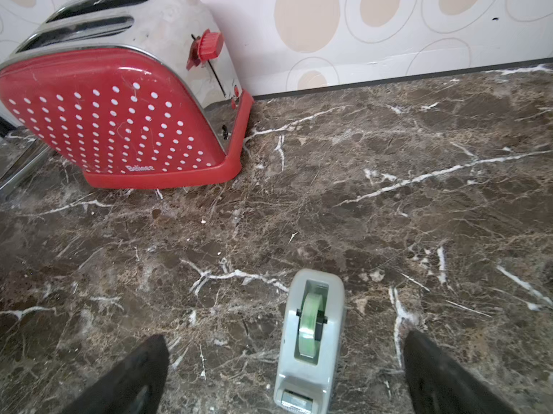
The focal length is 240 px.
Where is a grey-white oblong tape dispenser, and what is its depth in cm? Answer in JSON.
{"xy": [314, 314], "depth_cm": 21.5}
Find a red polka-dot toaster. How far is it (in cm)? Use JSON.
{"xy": [119, 81], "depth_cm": 24.5}
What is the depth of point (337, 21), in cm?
39.1
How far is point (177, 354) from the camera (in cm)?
27.7
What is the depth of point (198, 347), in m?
0.276
